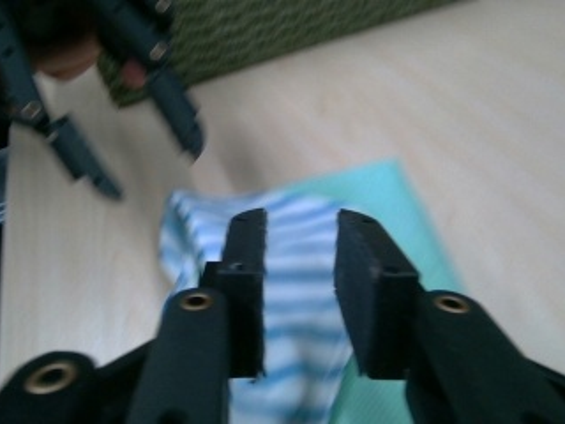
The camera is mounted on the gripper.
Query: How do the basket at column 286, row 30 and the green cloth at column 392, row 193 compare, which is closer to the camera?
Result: That's the green cloth.
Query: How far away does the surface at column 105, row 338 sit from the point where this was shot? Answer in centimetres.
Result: About 18.6 centimetres from the camera.
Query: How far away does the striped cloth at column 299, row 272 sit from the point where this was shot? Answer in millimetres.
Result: Roughly 199 millimetres.
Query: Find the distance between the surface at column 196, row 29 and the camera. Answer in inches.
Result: Looks like 11.9 inches.
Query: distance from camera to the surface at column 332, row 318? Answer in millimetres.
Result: The depth is 183 millimetres.
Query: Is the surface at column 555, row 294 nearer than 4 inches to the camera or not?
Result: Nope
